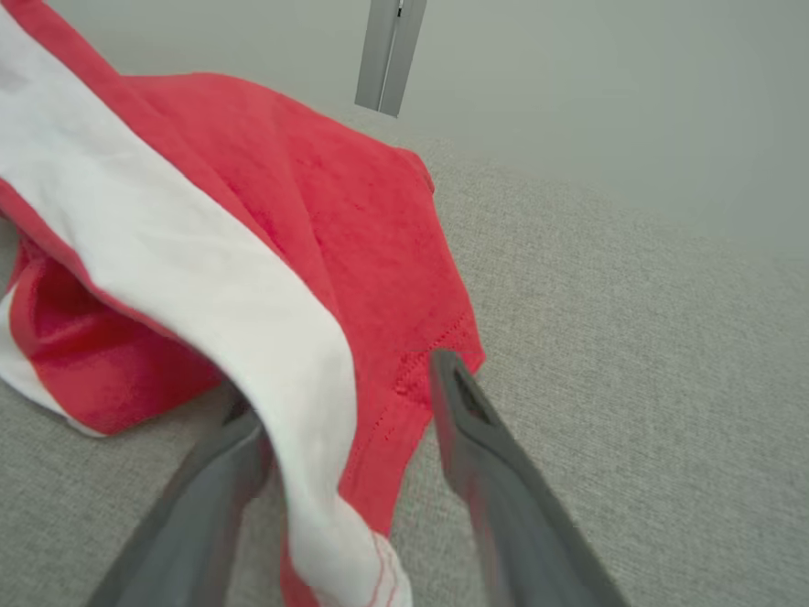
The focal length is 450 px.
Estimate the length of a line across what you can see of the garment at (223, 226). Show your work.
Actual size ≈ 14.0 cm
Edge pixels: (62, 414), (319, 115)
Apparent size = √((319 - 62)² + (414 - 115)²) = 394 px
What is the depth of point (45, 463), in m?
0.137
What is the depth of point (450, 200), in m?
0.274
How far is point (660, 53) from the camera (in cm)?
52.3
